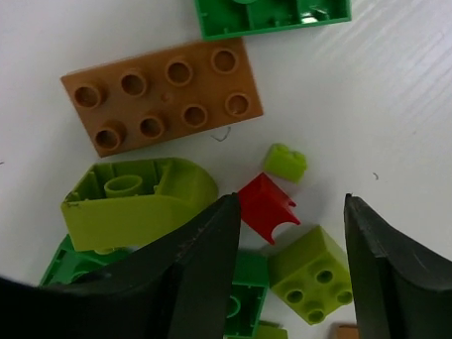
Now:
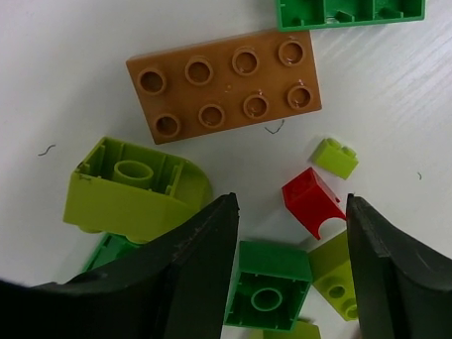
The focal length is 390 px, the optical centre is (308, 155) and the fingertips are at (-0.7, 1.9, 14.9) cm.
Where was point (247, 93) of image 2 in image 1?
[184, 103]
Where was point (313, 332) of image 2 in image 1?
[281, 337]
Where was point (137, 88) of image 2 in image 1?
[74, 103]
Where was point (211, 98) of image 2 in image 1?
[148, 110]
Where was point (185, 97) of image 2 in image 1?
[122, 110]
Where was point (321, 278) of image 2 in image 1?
[279, 283]
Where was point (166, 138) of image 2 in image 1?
[108, 151]
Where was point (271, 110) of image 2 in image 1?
[210, 118]
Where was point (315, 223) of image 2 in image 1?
[268, 229]
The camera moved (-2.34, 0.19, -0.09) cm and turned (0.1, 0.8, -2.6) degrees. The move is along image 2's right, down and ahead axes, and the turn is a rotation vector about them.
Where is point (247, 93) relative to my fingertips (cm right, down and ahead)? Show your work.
Same point in image 1: (184, 103)
Lens distortion: small
With the camera's turn undone = (184, 103) rotated by (-0.1, -0.8, 2.6) degrees = (180, 98)
Shift in x = 180 - 247 = -67 px
Pixels from centre = 180 - 308 = -128 px
Depth = (focal length · move right - pixels from centre · move ahead) / shift = (390 · (-2.34) - (-128) · (-0.09)) / (-67) = (-912.6 - 11.52) / (-67) = -924.12 / (-67) = 13.8 cm
Right of the camera = (x - centre x) · depth / focal length = (247 - 308) · 13.8 / 390 = -2.2 cm
Down from the camera = (y - centre y) · depth / focal length = (93 - 155) · 13.8 / 390 = -2.2 cm
From the fingertips = (right, down, depth) - fingertips = (-2.2, -2.2, 13.8) - (-0.7, 1.9, 14.9) = (-1.5, -4.1, -1.1) cm
Between the fingers? no
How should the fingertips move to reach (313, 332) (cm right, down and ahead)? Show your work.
Same point in image 1: (281, 337)
Lens distortion: small
With the camera's turn undone = (281, 337) rotated by (-0.1, -0.8, 2.6) degrees = (267, 337)
Shift in x = 267 - 313 = -46 px
Pixels from centre = 267 - 308 = -41 px
Depth = (focal length · move right - pixels from centre · move ahead) / shift = (390 · (-2.34) - (-41) · (-0.09)) / (-46) = (-912.6 - 3.69) / (-46) = -916.29 / (-46) = 19.9 cm
Right of the camera = (x - centre x) · depth / focal length = (313 - 308) · 19.9 / 390 = 0.3 cm
Down from the camera = (y - centre y) · depth / focal length = (332 - 155) · 19.9 / 390 = 9.0 cm
From the fingertips = (right, down, depth) - fingertips = (0.3, 9.0, 19.9) - (-0.7, 1.9, 14.9) = (1.0, 7.1, 5.0) cm
Between the fingers? no
